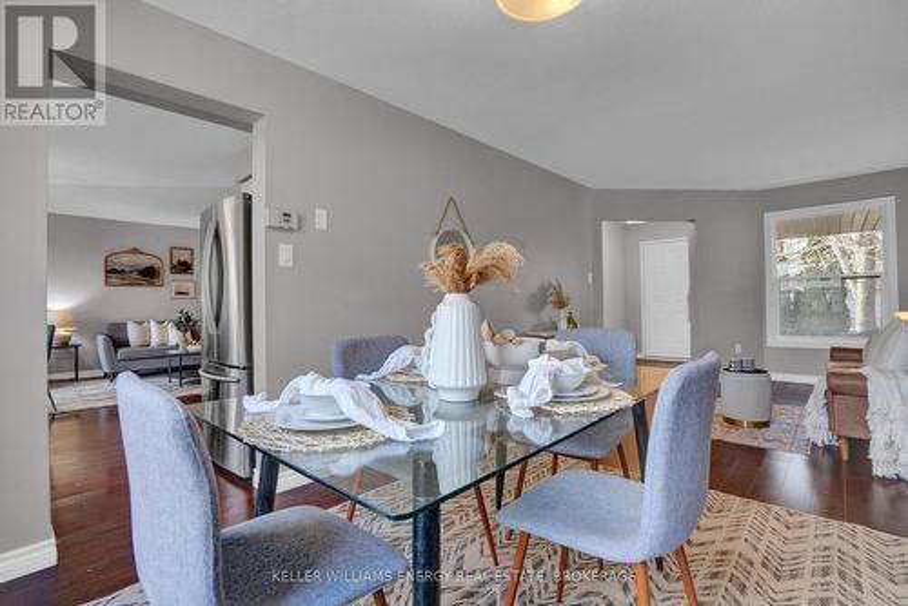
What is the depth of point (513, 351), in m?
1.63
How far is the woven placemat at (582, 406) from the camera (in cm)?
129.0
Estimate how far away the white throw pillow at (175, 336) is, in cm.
646.9
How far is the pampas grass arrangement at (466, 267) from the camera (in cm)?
134.2
